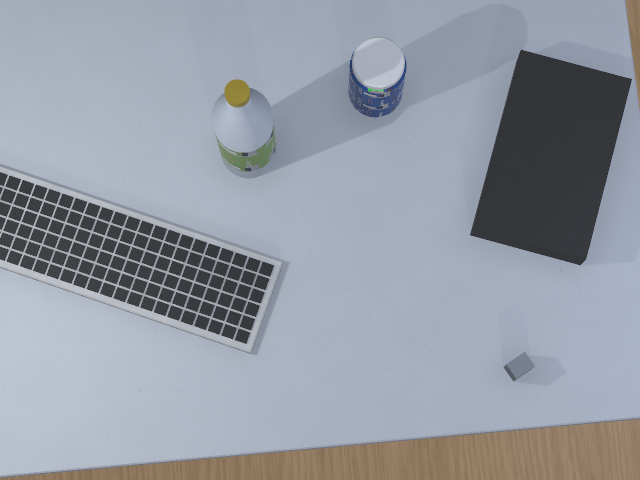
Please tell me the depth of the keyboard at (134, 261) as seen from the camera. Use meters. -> 2.22
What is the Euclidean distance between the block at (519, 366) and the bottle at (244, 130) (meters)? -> 0.48
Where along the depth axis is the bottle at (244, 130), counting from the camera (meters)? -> 2.04
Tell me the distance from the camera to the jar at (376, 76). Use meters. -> 2.12
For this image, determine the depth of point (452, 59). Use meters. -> 2.28
